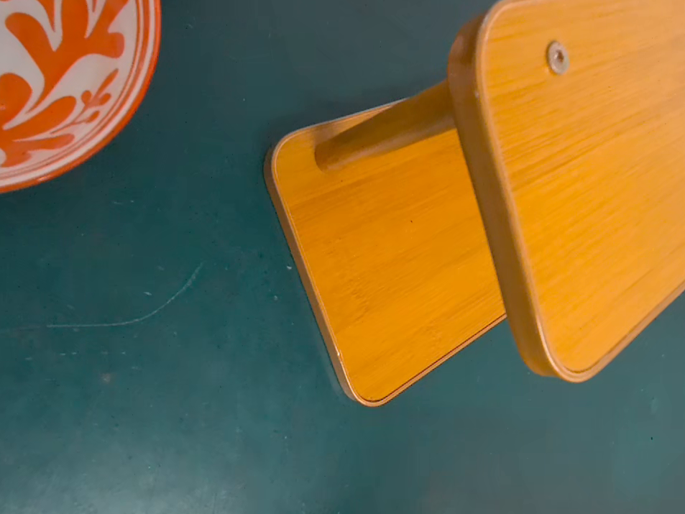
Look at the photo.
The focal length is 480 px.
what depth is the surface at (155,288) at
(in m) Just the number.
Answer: 0.212
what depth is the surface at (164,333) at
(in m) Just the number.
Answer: 0.212
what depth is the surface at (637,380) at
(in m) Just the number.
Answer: 0.374
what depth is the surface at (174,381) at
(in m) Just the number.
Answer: 0.213
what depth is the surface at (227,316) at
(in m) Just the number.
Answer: 0.224
